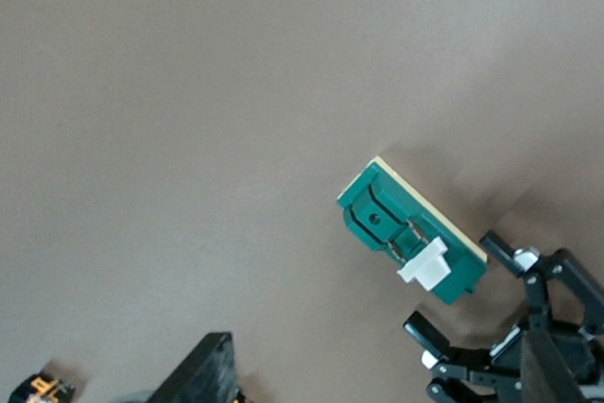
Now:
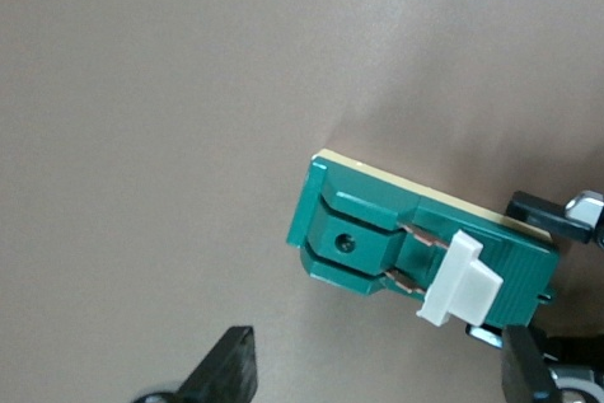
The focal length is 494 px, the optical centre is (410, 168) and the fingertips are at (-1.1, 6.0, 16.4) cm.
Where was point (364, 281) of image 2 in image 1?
[375, 243]
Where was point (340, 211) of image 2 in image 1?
[378, 201]
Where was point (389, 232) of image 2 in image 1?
[401, 222]
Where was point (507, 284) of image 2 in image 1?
[452, 274]
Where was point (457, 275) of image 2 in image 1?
[427, 259]
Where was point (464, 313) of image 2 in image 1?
[423, 281]
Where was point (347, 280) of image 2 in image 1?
[366, 239]
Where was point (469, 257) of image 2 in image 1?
[438, 253]
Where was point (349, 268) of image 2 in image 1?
[370, 233]
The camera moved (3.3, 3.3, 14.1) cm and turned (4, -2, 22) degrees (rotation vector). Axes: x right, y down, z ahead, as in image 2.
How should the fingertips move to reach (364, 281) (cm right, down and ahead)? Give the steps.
Match in image 1: (375, 243)
Lens distortion: small
With the camera's turn undone = (375, 243) rotated by (-4, 2, -22) degrees = (429, 282)
Disparity in x = 429 - 364 = 65 px
Pixels from centre = 429 - 410 = 19 px
Depth = (focal length * move right - pixels from centre * move ahead) / disparity = (494 * 3.3 - 19 * 14.1) / 65 = (1630.2 - 267.9) / 65 = 1362.3 / 65 = 21.0 cm
Right of the camera = (x - centre x) * depth / focal length = (364 - 410) * 21.0 / 494 = -2.0 cm
Down from the camera = (y - centre y) * depth / focal length = (281 - 168) * 21.0 / 494 = 4.8 cm
Offset = (right, down, depth) - fingertips = (-2.0, 4.8, 21.0) - (-1.1, 6.0, 16.4) = (-0.9, -1.2, 4.6) cm
Between the fingers? no
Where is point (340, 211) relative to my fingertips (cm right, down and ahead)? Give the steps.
Match in image 1: (378, 201)
Lens distortion: small
With the camera's turn undone = (378, 201) rotated by (-4, 2, -22) degrees = (416, 241)
Disparity in x = 416 - 340 = 76 px
Pixels from centre = 416 - 410 = 6 px
Depth = (focal length * move right - pixels from centre * move ahead) / disparity = (494 * 3.3 - 6 * 14.1) / 76 = (1630.2 - 84.6) / 76 = 1545.6 / 76 = 20.3 cm
Right of the camera = (x - centre x) * depth / focal length = (340 - 410) * 20.3 / 494 = -2.9 cm
Down from the camera = (y - centre y) * depth / focal length = (211 - 168) * 20.3 / 494 = 1.8 cm
Offset = (right, down, depth) - fingertips = (-2.9, 1.8, 20.3) - (-1.1, 6.0, 16.4) = (-1.8, -4.2, 3.9) cm
Between the fingers? no
